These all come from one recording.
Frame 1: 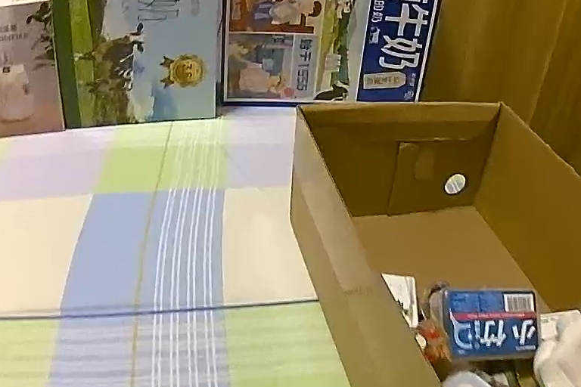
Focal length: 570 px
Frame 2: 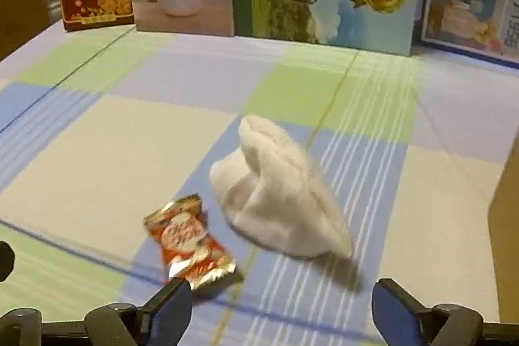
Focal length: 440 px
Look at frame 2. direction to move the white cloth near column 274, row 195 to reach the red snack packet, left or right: left
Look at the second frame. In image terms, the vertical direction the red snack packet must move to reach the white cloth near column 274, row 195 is up.
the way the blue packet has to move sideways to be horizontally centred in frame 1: left.
